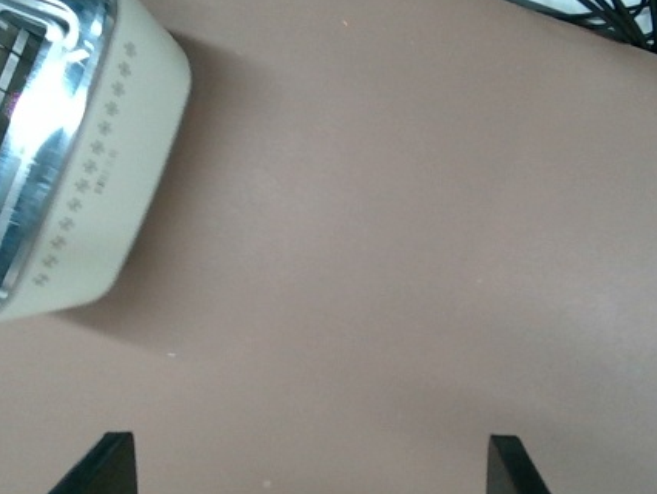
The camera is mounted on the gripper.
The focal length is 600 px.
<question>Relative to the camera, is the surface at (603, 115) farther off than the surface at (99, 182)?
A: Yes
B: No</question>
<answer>A</answer>
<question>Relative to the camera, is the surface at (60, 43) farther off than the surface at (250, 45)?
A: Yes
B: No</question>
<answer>B</answer>
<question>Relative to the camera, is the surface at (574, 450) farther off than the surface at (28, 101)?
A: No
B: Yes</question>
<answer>B</answer>
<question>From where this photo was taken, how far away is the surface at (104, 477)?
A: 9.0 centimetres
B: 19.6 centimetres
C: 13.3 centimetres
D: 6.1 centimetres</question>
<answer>C</answer>
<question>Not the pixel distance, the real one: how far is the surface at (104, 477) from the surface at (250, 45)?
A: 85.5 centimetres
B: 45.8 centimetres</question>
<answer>B</answer>
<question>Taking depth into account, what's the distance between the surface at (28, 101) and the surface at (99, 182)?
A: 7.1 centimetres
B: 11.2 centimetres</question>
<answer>A</answer>
